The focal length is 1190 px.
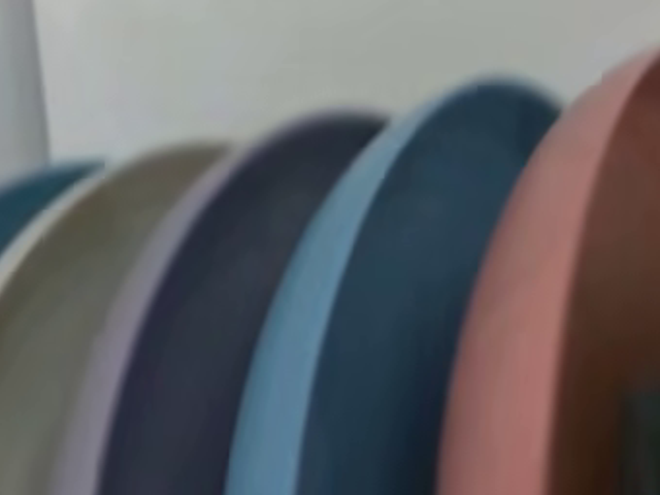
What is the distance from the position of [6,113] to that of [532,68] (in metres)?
0.229

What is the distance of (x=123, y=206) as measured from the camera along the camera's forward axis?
25.5 cm

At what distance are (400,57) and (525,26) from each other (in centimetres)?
4.4

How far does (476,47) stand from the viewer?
378mm

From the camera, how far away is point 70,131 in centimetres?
45.9

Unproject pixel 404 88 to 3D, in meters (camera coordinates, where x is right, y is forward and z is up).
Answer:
(0.025, 0.390, 0.053)

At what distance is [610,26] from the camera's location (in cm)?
35.5

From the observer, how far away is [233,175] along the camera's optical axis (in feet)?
0.781

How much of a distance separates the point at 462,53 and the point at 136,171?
6.02 inches

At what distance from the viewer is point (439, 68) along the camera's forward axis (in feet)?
1.260

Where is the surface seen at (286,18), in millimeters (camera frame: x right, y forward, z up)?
(-15, 413, 80)

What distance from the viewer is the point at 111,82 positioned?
1.479ft

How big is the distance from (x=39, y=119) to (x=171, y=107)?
0.072 meters

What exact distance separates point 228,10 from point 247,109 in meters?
0.037

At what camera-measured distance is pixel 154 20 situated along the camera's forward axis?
441 millimetres

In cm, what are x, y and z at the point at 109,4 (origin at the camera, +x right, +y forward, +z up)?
(-8.4, 45.1, 9.2)

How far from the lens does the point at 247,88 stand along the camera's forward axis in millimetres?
421

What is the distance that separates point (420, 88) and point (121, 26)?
0.421 feet
